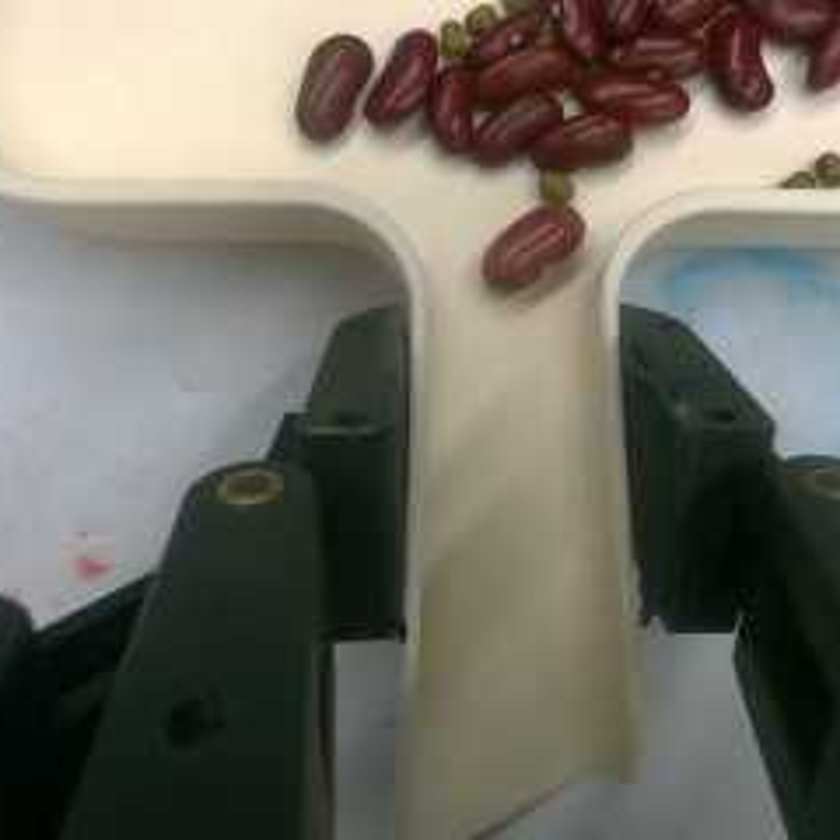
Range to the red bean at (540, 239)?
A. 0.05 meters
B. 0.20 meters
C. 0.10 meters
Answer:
C
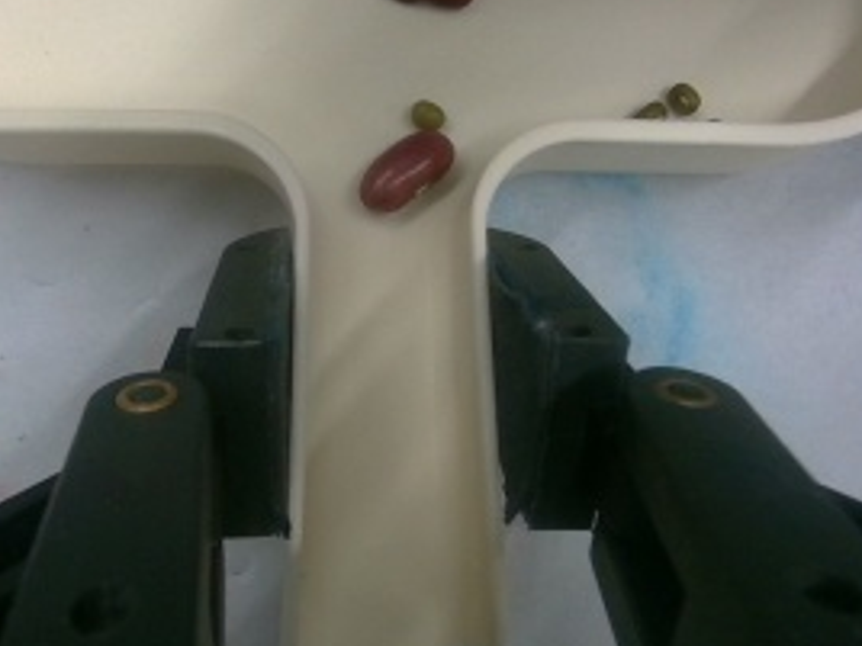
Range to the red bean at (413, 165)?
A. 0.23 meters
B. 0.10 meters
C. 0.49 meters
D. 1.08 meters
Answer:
B
